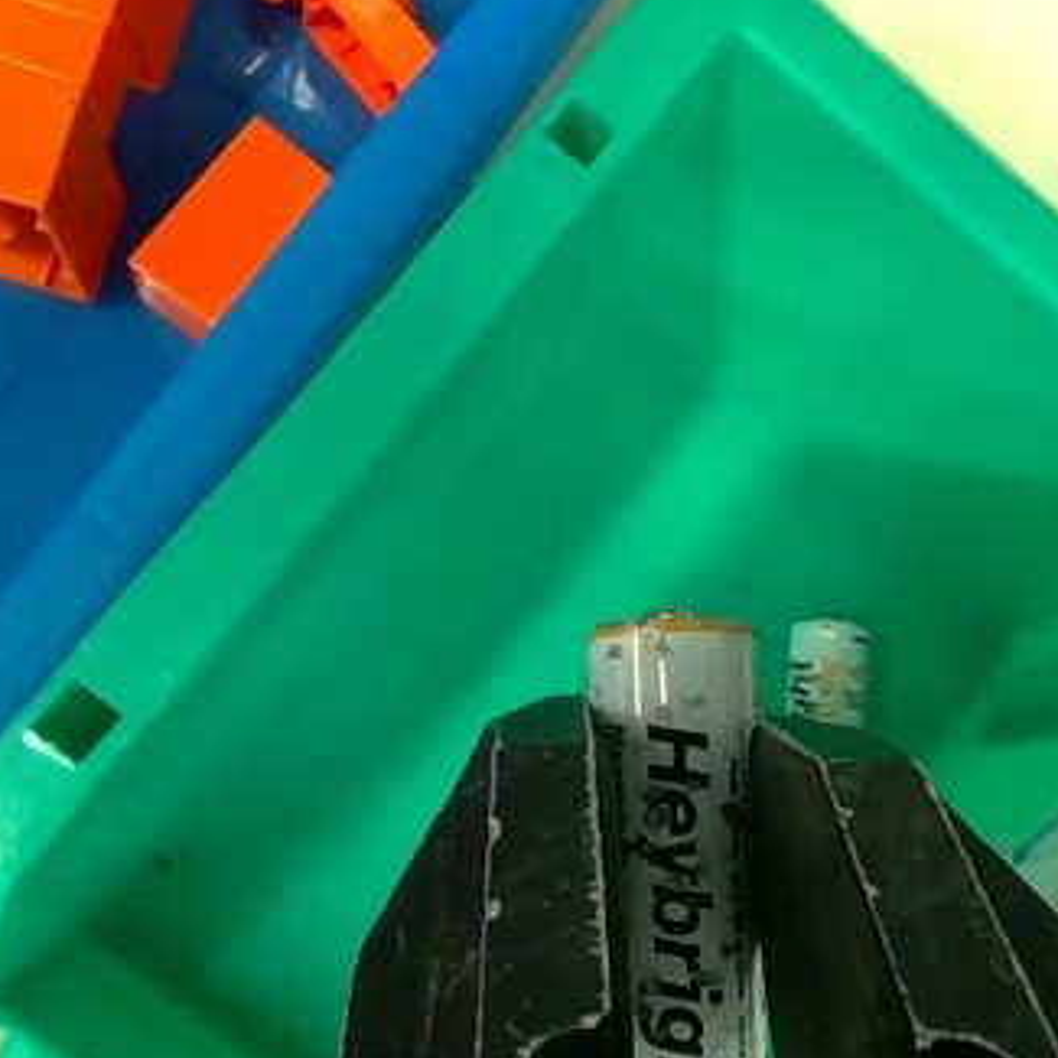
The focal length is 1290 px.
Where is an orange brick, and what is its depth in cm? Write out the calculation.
Position in the image: (258, 190)
Opposite edges: (158, 309), (293, 146)
Span in the image = √((293 − 158)² + (309 − 146)²) = 212 px
Actual span ≈ 3.4 cm
Depth = focal length × actual span ÷ span in the image = 1290 × 3.4 ÷ 212 = 20.7 cm
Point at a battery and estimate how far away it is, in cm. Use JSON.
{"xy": [672, 678], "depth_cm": 10.1}
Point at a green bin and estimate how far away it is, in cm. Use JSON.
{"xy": [750, 353], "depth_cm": 21.0}
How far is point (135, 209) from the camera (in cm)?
21.2
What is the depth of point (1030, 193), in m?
0.15
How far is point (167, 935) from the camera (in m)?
0.19
